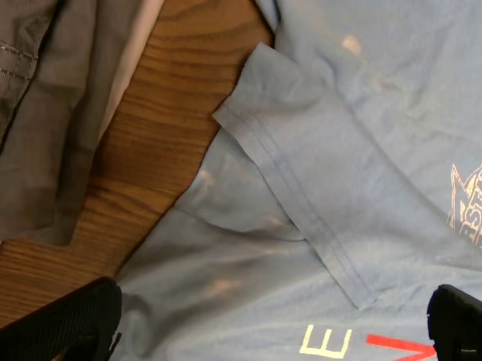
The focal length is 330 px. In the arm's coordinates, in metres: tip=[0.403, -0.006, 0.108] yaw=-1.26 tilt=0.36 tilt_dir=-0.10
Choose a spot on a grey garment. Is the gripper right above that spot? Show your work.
Grey garment: at (27, 199)
Where the gripper would land: (248, 211)
Error right in the picture ≈ -0.093 m
Error up in the picture ≈ 0.020 m
Picture right, in the arm's axes = (cos(yaw), sin(yaw)) = (cos(-1.26), sin(-1.26)) = (0.306, -0.952)
Picture up, in the arm's axes = (-sin(yaw), cos(yaw)) = (0.952, 0.306)
Move = error right × picture right + error up × picture up = -0.093 × (0.306, -0.952) + 0.020 × (0.952, 0.306) = (-0.009, 0.095) m
New position = tip + move = (0.403, -0.006) + (-0.009, 0.095) = (0.394, 0.089) m
Distance to move = √((-0.009)² + 0.095²) = 0.095 m
Lined up (within 0.02 m)? 0.095 ≥ 0.02, so no
